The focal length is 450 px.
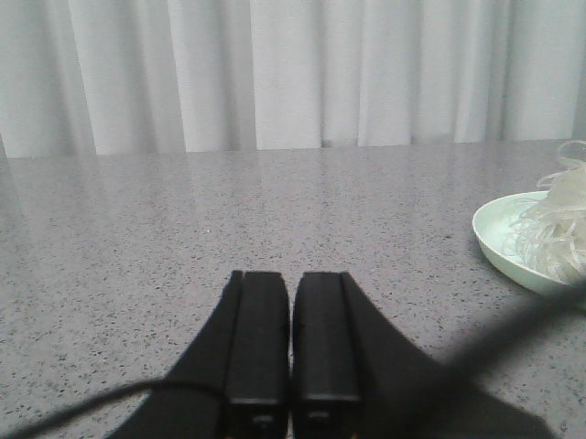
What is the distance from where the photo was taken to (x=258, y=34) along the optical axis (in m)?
0.652

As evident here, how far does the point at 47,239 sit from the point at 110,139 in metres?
0.347

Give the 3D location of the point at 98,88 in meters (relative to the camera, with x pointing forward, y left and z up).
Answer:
(0.707, 0.305, 0.174)

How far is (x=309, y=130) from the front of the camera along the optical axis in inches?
27.77

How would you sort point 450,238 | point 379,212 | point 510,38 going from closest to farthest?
point 450,238 → point 379,212 → point 510,38

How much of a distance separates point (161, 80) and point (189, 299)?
0.503m

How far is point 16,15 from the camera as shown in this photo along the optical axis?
2.215 ft

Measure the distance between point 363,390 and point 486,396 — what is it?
1.9cm

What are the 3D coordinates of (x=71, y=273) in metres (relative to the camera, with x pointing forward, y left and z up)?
(0.354, 0.174, -0.059)

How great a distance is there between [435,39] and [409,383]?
2.221ft

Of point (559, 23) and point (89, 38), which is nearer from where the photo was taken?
point (559, 23)

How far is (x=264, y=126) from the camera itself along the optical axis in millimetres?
704

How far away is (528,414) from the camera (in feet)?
0.210

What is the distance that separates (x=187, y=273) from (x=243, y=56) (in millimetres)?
444

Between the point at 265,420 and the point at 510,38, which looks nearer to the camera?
the point at 265,420

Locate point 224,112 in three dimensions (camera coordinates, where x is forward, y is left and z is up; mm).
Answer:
(724, 111, 139)

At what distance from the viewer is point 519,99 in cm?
68.4

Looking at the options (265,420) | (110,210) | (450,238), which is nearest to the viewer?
(265,420)

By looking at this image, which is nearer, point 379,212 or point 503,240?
point 503,240

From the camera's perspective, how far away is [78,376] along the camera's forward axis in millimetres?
241

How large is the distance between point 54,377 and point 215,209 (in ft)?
0.814

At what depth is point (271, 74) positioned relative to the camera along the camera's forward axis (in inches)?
26.58

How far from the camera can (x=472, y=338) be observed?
0.252m
